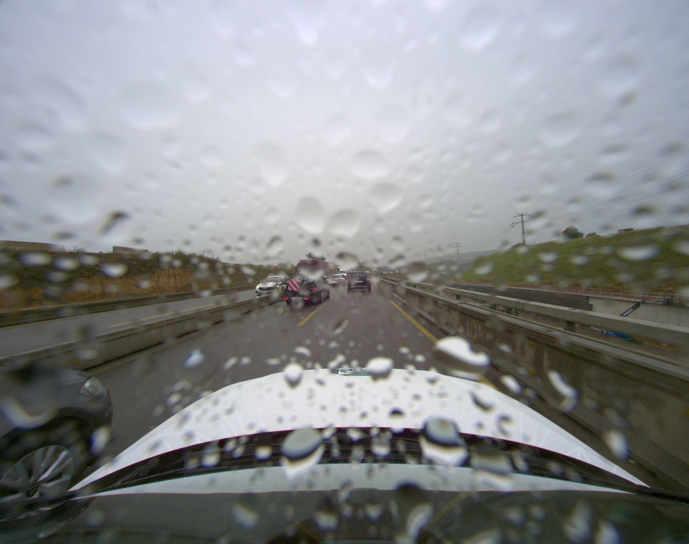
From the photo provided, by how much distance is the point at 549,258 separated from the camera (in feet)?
255

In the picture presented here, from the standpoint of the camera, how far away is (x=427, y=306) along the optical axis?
8045 mm

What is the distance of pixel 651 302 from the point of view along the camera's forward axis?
32.5 meters

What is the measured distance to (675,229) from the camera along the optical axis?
4977cm

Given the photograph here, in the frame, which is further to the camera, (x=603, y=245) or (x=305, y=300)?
(x=603, y=245)

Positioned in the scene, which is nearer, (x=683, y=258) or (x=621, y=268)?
(x=683, y=258)

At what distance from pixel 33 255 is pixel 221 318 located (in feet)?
69.8

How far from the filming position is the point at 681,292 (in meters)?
33.8

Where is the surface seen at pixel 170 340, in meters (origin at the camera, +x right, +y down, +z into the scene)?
(-4.16, 1.60, 5.99)

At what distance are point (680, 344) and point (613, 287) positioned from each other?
15165mm

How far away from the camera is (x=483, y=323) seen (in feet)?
14.8

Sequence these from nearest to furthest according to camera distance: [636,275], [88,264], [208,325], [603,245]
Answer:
[208,325] → [88,264] → [636,275] → [603,245]

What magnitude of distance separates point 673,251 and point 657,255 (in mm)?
1856

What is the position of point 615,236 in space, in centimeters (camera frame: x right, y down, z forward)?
(6676, -858, 6475)

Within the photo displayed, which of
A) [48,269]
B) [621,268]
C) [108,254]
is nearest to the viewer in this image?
[48,269]

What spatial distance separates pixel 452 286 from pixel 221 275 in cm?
3274

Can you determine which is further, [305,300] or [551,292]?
[551,292]

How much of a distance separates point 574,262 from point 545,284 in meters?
8.58

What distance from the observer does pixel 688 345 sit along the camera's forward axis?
1178 inches

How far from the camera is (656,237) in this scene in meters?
48.1

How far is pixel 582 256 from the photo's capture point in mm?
61777

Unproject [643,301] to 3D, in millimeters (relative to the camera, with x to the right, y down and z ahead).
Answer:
(37595, 3889, 32925)

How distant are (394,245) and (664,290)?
39393mm
